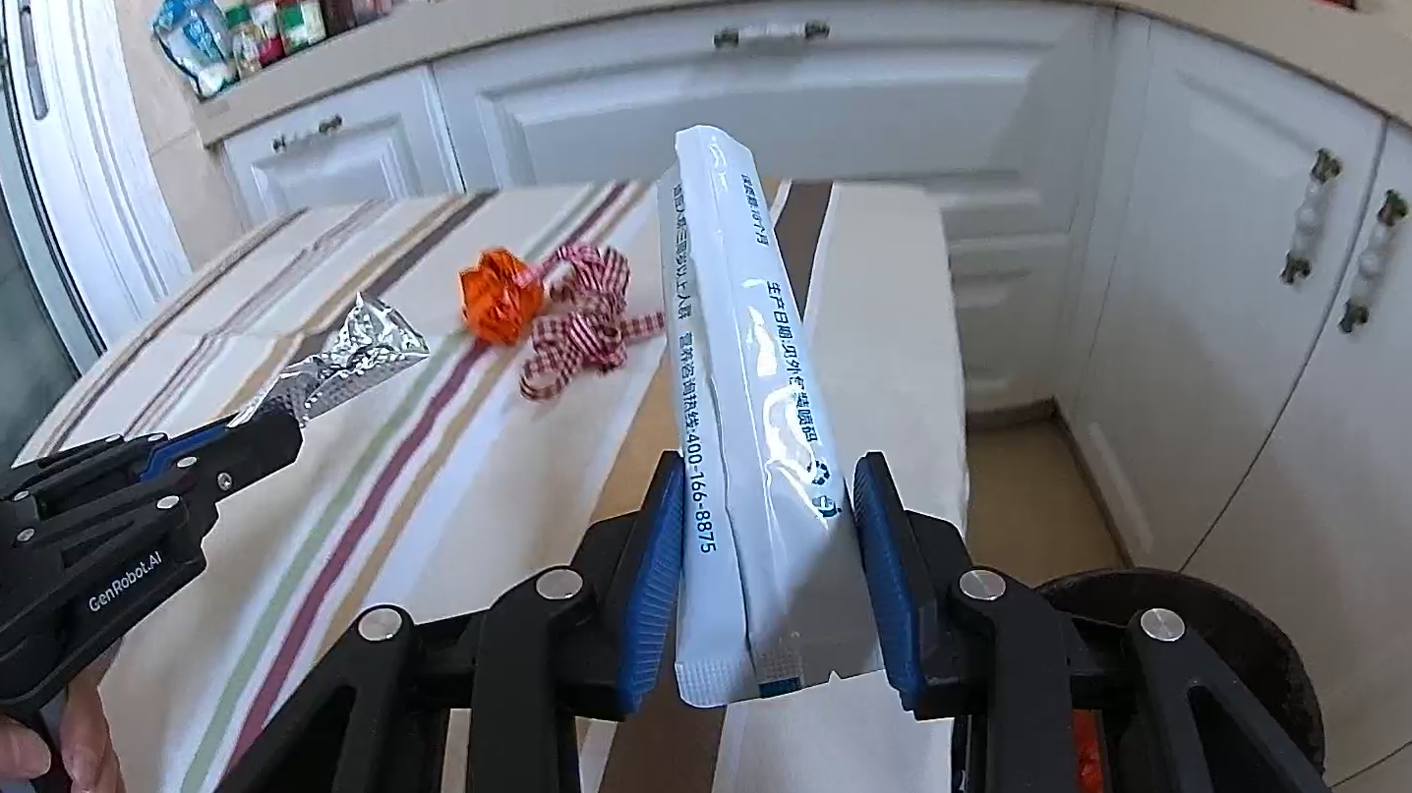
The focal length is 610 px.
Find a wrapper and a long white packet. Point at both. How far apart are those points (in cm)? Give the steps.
Wrapper: pixel (371, 345), depth ~ 17.6 cm
Long white packet: pixel (802, 580), depth ~ 10.5 cm
Gap across the image ~ 14.9 cm
Depth gap = 17.6 - 10.5 = 7.1 cm
Straight-line distance = sqrt(gap across the image**2 + depth gap**2) = sqrt(14.9**2 + 7.1**2) = 16.5 cm
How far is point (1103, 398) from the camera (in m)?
0.77
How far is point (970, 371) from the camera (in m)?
0.90
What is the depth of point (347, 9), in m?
0.58
